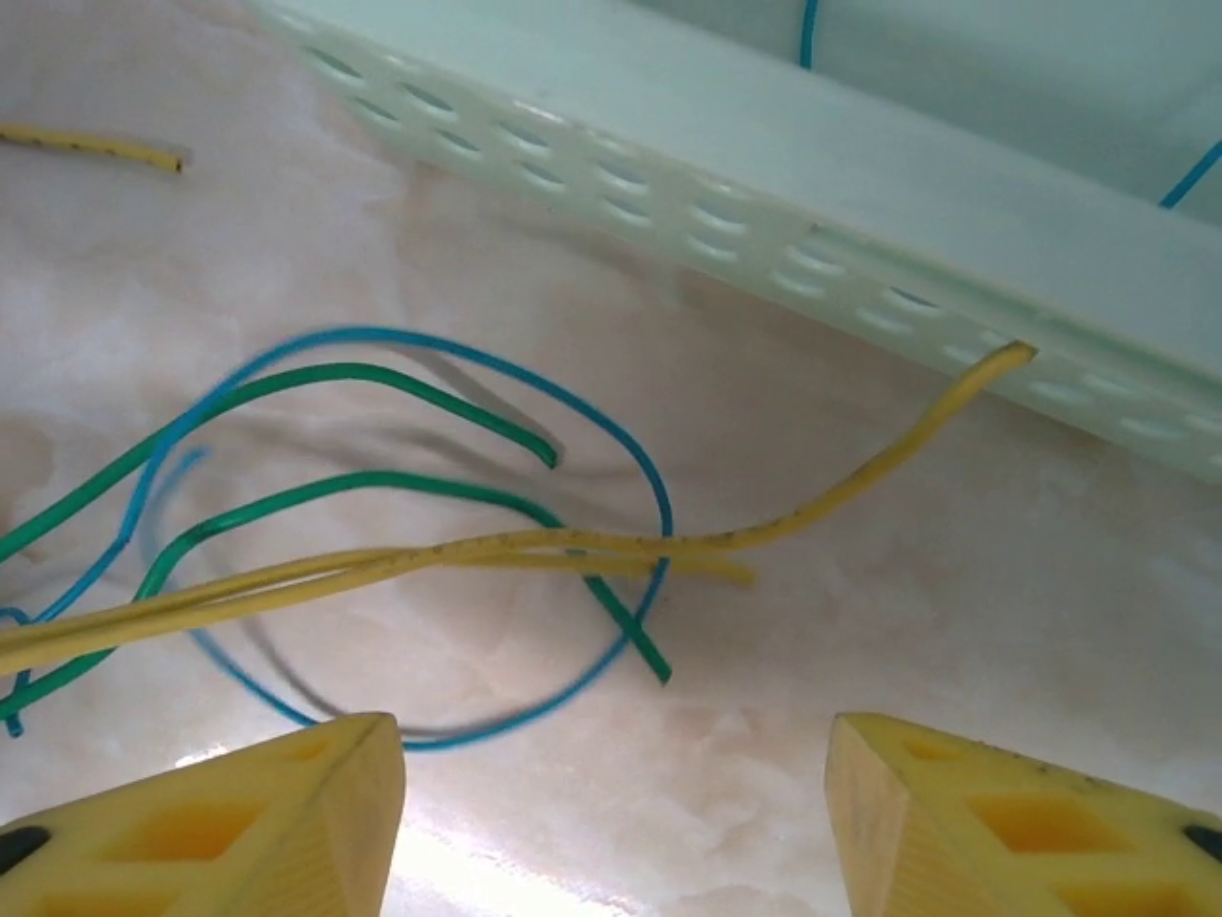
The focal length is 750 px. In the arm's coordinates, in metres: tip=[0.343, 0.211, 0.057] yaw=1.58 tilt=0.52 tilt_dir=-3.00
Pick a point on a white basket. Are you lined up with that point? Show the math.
White basket: at (833, 201)
Going straight down, the gripper lands at: (634, 670)
Error right in the picture ≈ 0.020 m
Error up in the picture ≈ 0.054 m
Picture right, in the arm's axes = (cos(yaw), sin(yaw)) = (cos(1.58), sin(1.58)) = (-0.009, 1.000)
Picture up, in the arm's axes = (-sin(yaw), cos(yaw)) = (-1.000, -0.009)
Move = error right * picture right + error up * picture up = 0.020 * (-0.009, 1.000) + 0.054 * (-1.000, -0.009) = (-0.054, 0.020) m
New position = tip + move = (0.343, 0.211) + (-0.054, 0.020) = (0.289, 0.231) m
Length of the move = sqrt((-0.054)^2 + 0.020^2) = 0.058 m
Lined up (within 0.02 m)? 0.058 >= 0.02, so no
